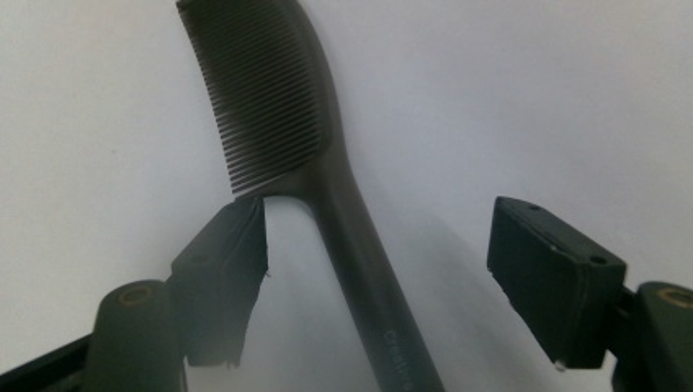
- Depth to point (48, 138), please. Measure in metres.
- approximately 0.155 m
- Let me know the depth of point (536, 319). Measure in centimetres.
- approximately 7.7 cm
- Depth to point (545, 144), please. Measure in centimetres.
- approximately 13.6 cm
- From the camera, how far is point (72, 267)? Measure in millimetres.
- approximately 142 mm
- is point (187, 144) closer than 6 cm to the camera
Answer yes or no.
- no
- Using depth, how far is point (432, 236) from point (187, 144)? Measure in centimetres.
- approximately 10.7 cm
